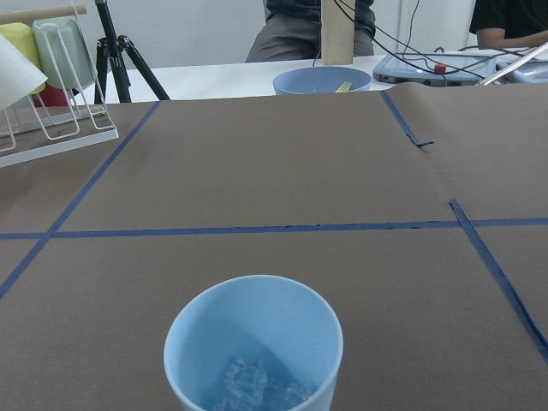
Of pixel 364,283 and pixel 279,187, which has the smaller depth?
pixel 364,283
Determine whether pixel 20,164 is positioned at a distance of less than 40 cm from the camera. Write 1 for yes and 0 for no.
0
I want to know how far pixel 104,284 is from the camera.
33.1 cm
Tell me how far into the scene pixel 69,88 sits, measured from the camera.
58.0 cm
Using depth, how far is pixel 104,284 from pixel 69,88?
37.9 cm
